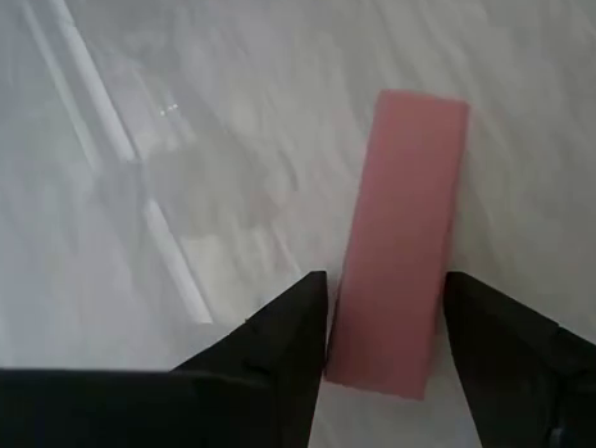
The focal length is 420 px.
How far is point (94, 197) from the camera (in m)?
0.122
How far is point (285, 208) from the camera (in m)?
0.119
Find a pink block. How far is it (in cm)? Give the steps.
Location: (404, 209)
Edges: (373, 388), (425, 95)
Span in the image = √((425 - 373)² + (388 - 95)²) = 298 px
True span ≈ 7.2 cm
Distance = focal length · true span / span in the image = 420 · 7.2 / 298 = 10.1 cm
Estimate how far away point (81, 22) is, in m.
0.133
